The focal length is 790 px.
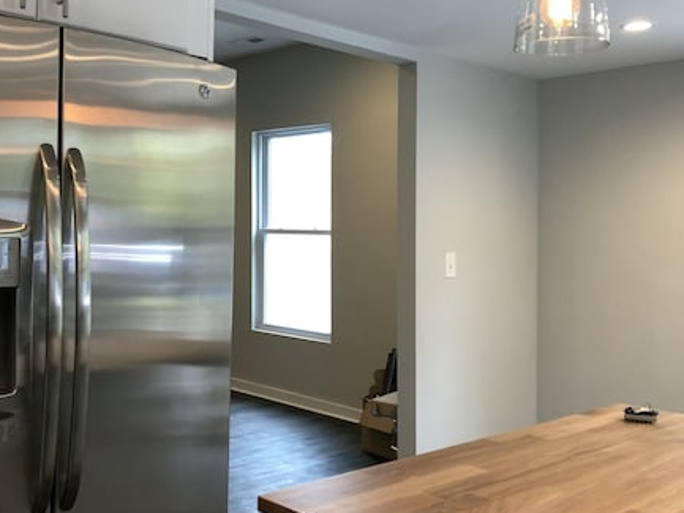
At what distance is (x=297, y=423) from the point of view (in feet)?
17.7

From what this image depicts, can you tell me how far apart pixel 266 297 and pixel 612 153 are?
292cm

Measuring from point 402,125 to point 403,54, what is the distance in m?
0.34

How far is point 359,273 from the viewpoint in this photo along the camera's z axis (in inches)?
216

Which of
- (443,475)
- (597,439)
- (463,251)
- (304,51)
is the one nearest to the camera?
(443,475)

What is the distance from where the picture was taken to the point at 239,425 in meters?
5.29

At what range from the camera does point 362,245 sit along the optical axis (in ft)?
17.9

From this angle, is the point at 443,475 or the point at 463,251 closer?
the point at 443,475

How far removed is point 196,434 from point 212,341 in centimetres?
26

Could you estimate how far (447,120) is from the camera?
13.4ft

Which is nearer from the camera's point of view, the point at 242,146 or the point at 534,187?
the point at 534,187

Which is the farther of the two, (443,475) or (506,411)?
(506,411)

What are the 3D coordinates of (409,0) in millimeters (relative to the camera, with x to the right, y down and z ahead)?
(263, -1003, 3120)

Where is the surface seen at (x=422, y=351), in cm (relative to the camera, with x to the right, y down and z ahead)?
(39, 47, 392)

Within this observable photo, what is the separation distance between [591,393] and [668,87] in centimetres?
170

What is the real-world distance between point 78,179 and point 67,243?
0.16 meters

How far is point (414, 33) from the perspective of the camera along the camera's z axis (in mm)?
3630

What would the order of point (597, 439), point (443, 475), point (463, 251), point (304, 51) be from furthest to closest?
point (304, 51), point (463, 251), point (597, 439), point (443, 475)

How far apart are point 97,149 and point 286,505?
3.29 ft

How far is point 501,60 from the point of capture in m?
4.20

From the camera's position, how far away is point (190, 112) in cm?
209

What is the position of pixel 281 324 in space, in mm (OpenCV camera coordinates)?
(-476, 537, 6205)

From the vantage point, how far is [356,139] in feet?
17.9
